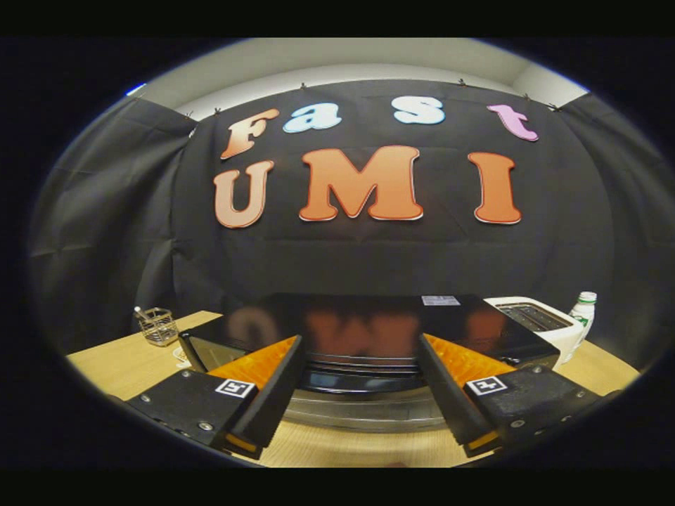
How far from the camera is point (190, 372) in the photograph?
2.45 inches

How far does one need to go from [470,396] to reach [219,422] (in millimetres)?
110

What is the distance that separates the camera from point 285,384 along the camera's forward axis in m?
0.092

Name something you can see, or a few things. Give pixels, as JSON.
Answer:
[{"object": "door handle", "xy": [363, 380]}, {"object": "toaster oven", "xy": [363, 330]}, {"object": "white toaster", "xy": [538, 320]}]

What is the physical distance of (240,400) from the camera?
0.054 metres

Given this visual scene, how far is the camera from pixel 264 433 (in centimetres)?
5.1

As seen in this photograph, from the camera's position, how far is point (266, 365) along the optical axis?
99mm

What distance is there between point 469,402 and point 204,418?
115mm

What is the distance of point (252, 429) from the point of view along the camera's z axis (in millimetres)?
45

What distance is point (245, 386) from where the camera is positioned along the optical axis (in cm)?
6.5

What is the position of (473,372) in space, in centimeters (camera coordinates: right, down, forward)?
(7.9, 6.2, 7.0)

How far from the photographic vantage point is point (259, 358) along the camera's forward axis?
4.16 inches

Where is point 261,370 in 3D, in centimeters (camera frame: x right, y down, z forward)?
(-4.4, 6.6, 9.1)
